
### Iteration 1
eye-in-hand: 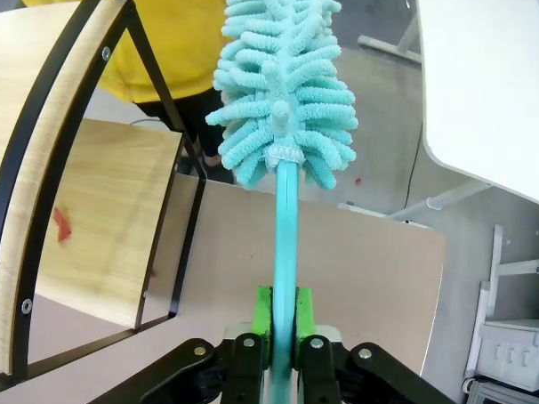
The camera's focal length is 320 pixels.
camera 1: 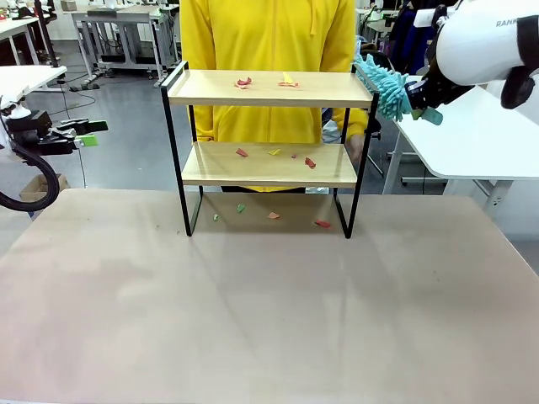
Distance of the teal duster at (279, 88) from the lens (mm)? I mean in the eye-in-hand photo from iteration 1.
130

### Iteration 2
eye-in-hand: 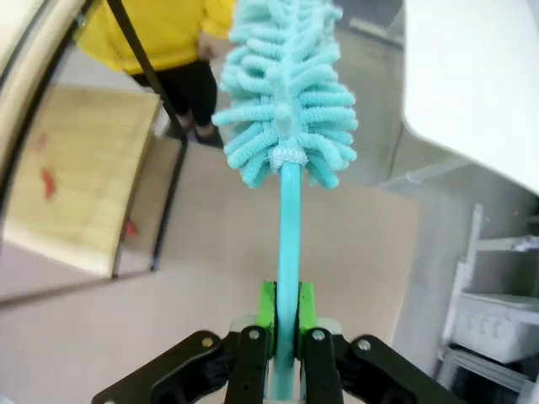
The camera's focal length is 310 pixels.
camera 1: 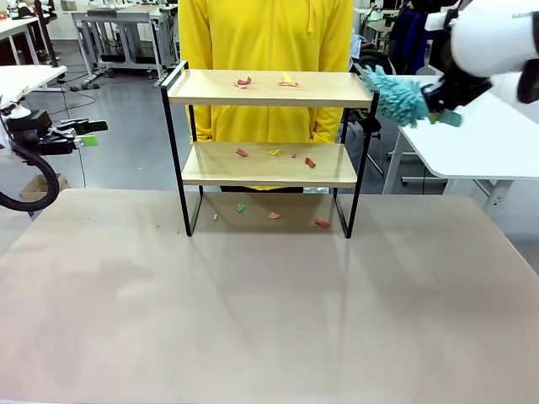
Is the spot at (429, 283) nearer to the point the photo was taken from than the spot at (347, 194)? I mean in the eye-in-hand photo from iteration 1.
Yes.
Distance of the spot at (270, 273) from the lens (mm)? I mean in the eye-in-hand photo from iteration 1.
444
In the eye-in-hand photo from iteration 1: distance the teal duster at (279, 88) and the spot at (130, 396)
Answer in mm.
125
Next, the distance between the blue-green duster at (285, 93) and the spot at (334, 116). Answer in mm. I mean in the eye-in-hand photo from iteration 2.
25
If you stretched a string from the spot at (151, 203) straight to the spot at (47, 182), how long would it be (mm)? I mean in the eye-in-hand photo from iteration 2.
181
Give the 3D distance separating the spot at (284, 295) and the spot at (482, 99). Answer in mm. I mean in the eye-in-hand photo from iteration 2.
690
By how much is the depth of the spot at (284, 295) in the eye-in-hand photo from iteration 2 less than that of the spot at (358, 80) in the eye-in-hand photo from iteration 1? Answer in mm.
1414
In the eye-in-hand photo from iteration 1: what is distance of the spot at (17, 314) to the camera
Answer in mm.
102
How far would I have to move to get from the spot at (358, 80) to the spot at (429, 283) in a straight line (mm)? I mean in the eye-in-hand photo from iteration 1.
1340
